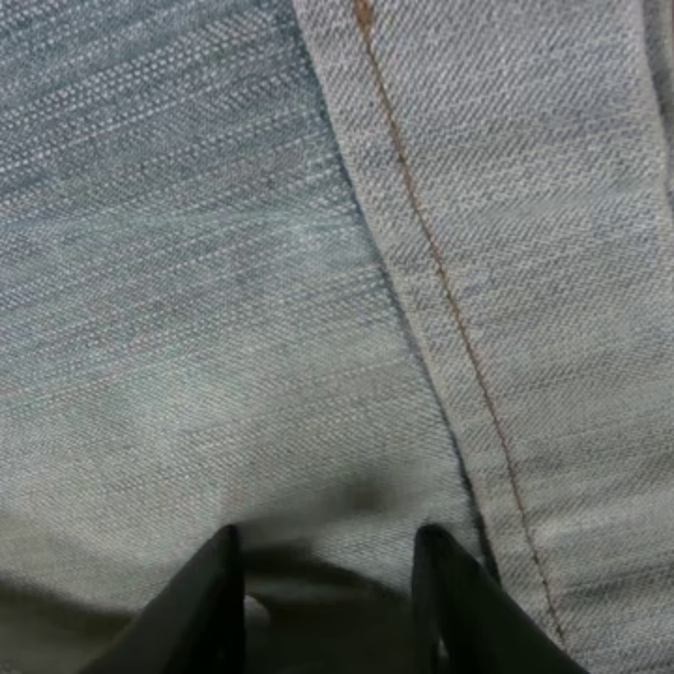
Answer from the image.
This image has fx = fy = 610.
Q: In order to align with the fabric at [223, 261], should the arm translate left or right?
A: My answer: left.
Q: How far away does the fabric at [223, 261] sit from the point where this was shot, in cm? A rough figure will do.
A: The camera is 8 centimetres from the fabric at [223, 261].
Q: For the gripper to line up with the fabric at [223, 261], what vertical move in the gripper's own frame is needed, in cm? A rough figure will do.
A: About 5 centimetres up.
